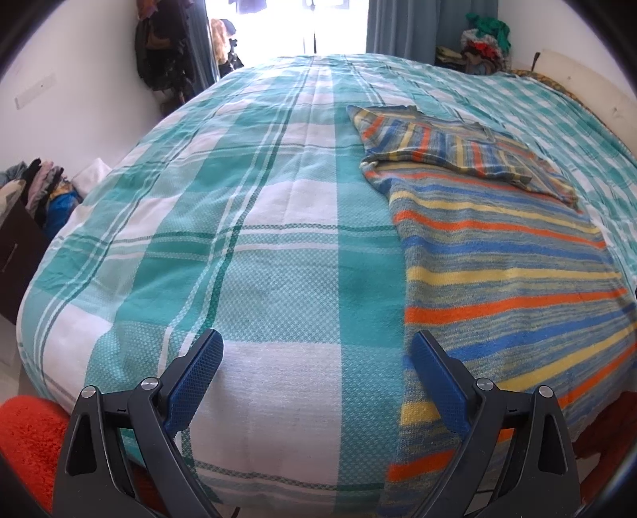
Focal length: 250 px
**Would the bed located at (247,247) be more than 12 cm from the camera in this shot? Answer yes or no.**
Yes.

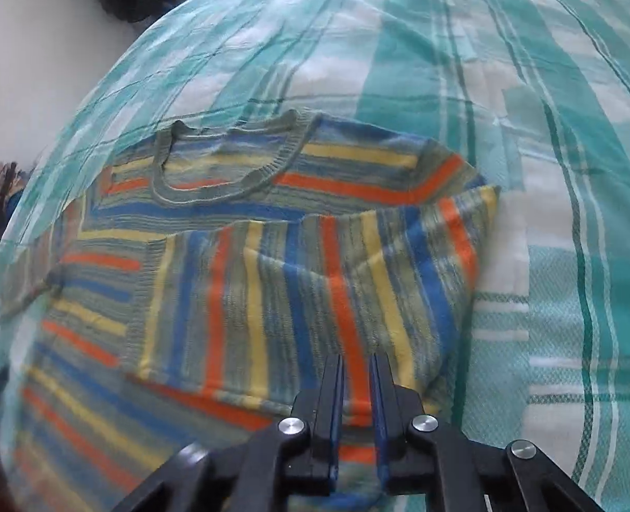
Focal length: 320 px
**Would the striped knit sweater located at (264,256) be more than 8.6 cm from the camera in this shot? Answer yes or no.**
Yes.

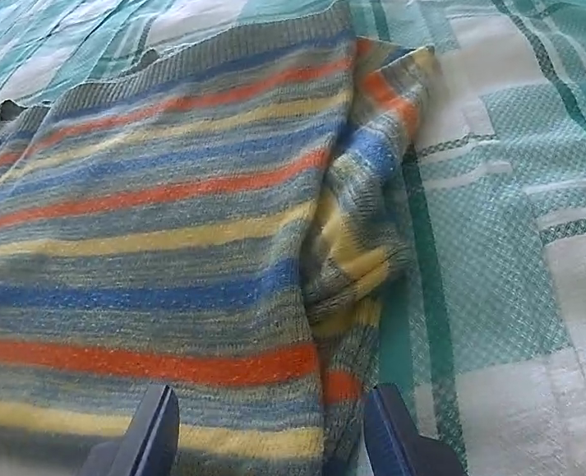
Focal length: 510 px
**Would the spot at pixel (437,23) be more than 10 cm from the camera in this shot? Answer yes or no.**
Yes.

